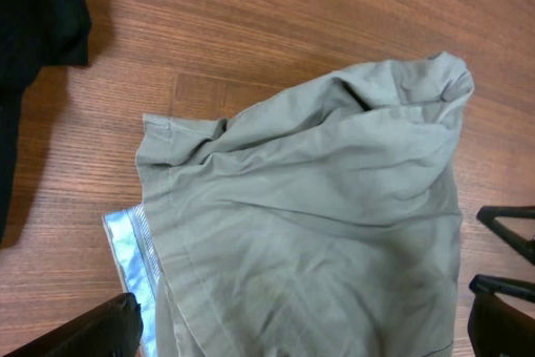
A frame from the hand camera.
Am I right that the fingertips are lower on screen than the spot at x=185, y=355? no
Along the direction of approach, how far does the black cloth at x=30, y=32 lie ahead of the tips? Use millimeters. 141 mm
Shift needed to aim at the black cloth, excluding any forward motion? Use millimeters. 158 mm to the left, 68 mm up
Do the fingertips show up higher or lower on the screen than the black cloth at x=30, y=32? lower
